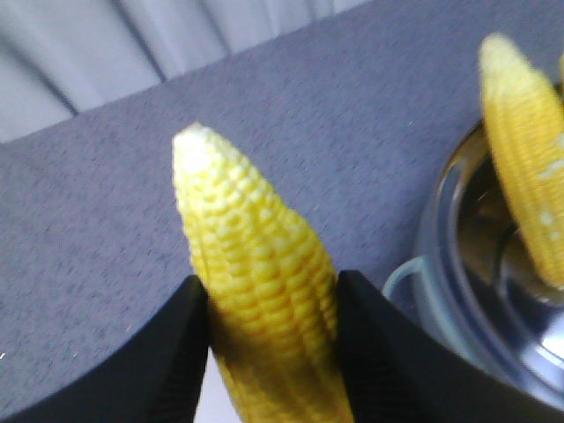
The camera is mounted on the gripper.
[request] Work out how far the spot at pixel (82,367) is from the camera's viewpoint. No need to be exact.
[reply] About 42 centimeters.
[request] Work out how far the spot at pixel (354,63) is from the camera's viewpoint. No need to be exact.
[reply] About 52 centimeters.
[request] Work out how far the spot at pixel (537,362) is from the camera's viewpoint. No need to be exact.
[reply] About 31 centimeters.
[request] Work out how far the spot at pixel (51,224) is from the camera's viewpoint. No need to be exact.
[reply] About 51 centimeters.
